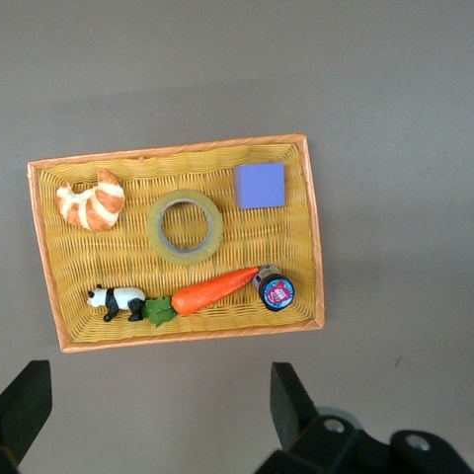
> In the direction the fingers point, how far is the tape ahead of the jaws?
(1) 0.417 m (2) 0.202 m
1
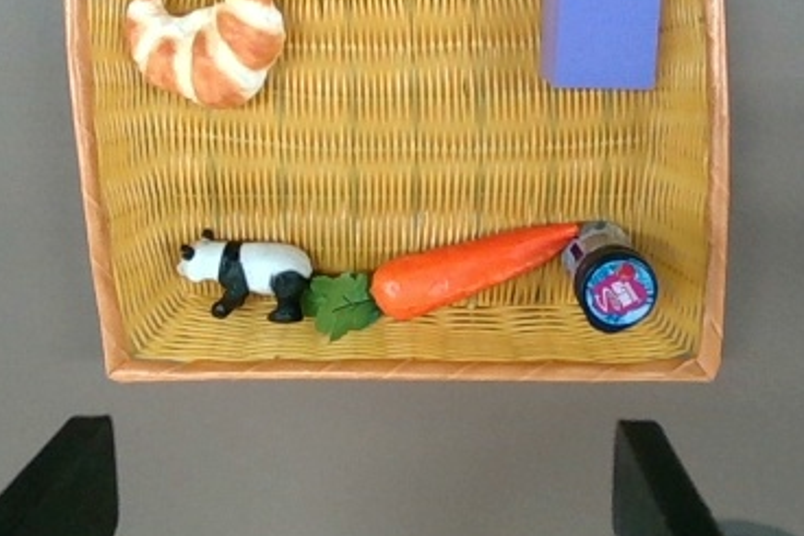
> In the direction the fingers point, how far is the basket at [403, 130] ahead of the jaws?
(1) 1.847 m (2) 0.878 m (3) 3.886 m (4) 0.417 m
4
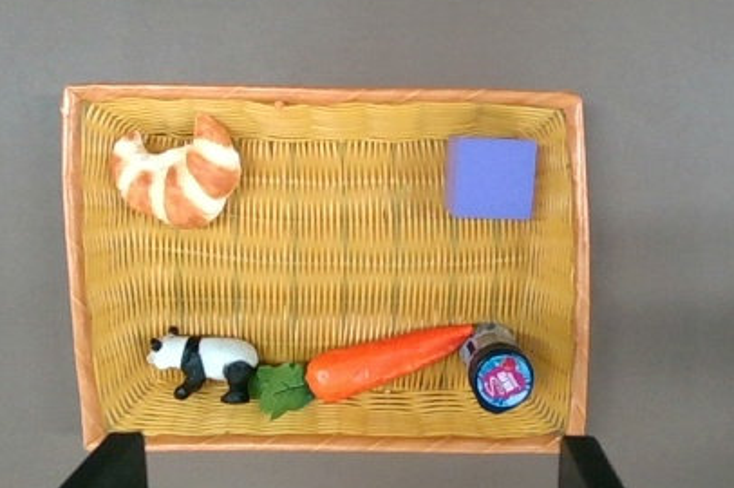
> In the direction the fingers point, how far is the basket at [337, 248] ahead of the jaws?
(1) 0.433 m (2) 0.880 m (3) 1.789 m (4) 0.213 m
1
